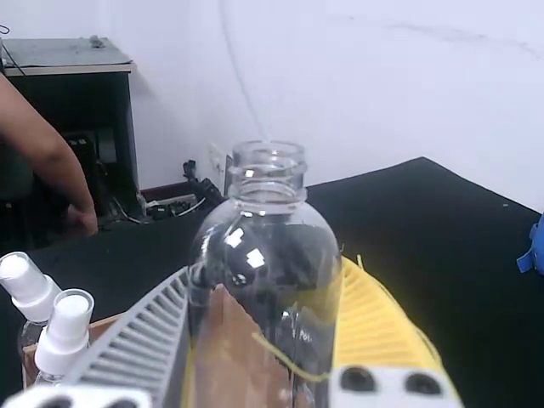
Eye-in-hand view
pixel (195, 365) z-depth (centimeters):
11
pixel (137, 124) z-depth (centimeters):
175
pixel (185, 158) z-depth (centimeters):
190
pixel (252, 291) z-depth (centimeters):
10
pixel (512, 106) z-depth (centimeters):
64
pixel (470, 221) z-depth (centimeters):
60
